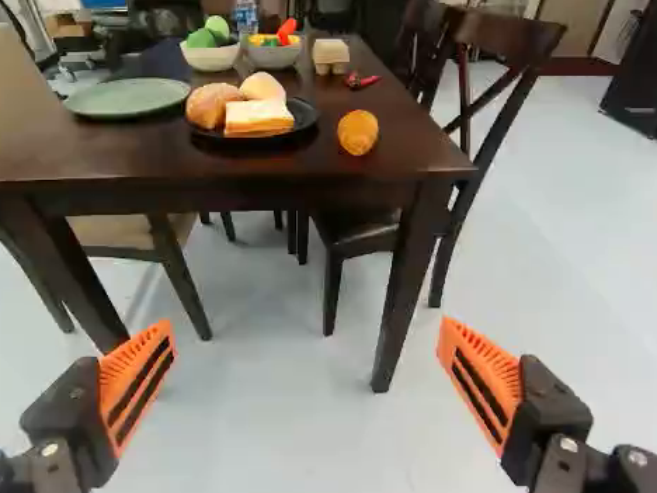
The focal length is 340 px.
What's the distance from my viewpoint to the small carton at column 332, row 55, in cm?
About 89.8 cm.
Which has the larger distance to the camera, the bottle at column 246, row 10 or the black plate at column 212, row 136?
It would be the bottle.
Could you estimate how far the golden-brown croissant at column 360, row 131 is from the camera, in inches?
Its depth is about 21.2 in.
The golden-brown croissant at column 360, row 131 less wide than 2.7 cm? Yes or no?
No.
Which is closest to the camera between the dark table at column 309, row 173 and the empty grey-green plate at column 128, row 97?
The nearer one is the dark table.
